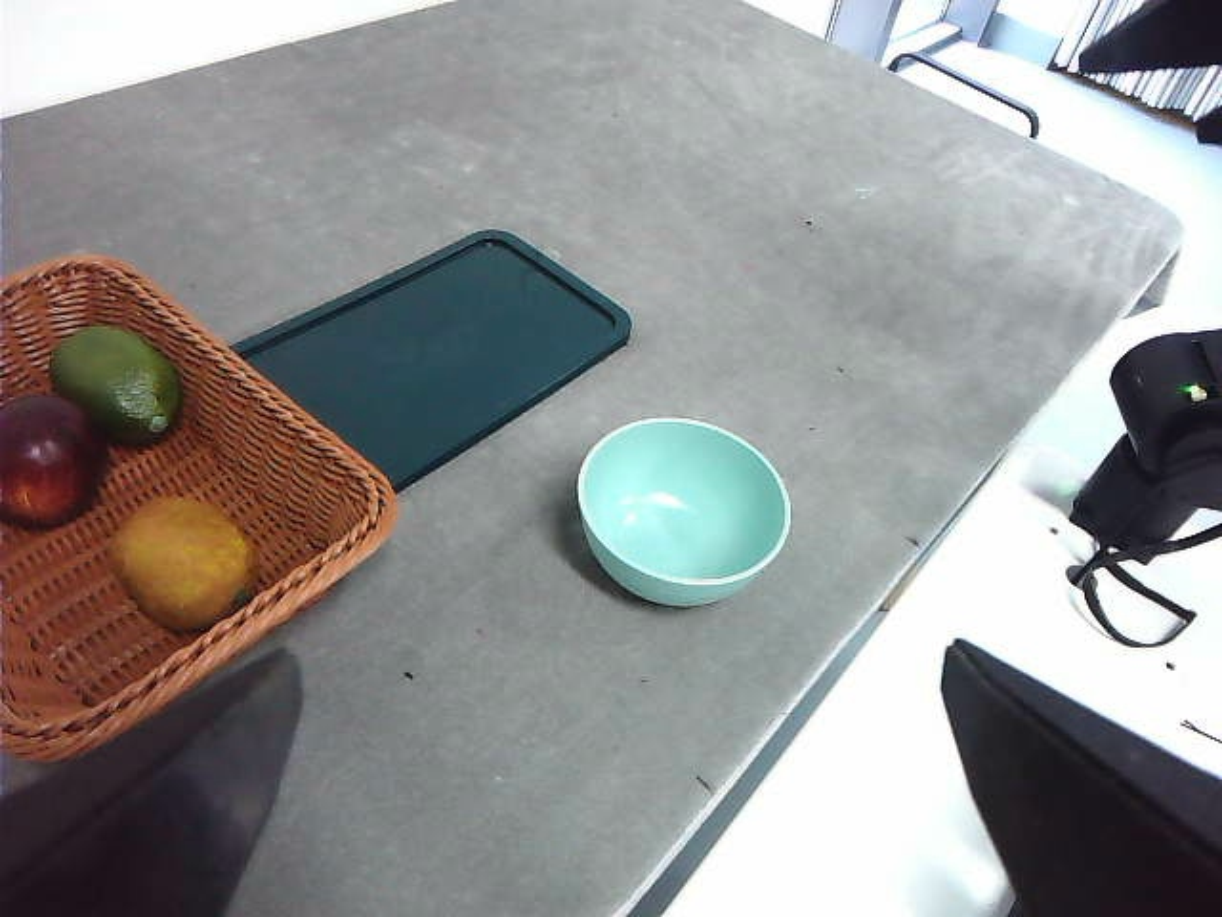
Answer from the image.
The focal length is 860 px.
### how wide would u say the green fruit located at (x=117, y=379) is
A: 0.035 metres
B: 0.050 metres
C: 0.024 metres
B

### Let me know the depth of the dark green tray.
A: 1.954 metres
B: 0.607 metres
C: 0.897 metres
D: 1.324 metres
B

### Need depth of the dark red-purple fruit located at (x=44, y=461) from the camera.
A: 0.432 metres
B: 0.295 metres
A

### Need the farther of the wicker basket and the desk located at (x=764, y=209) from the camera.
A: the wicker basket
B: the desk
B

